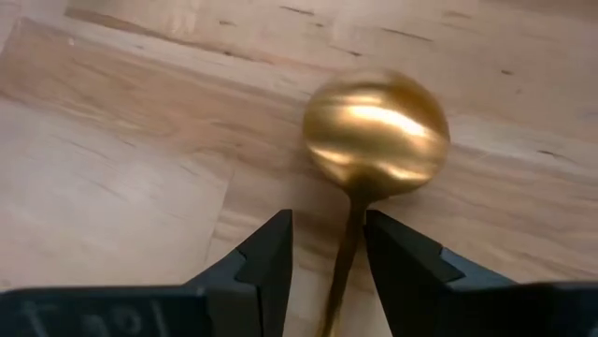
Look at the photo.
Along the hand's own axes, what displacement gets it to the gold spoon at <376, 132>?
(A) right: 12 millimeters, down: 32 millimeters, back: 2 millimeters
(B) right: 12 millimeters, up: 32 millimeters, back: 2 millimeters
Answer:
B
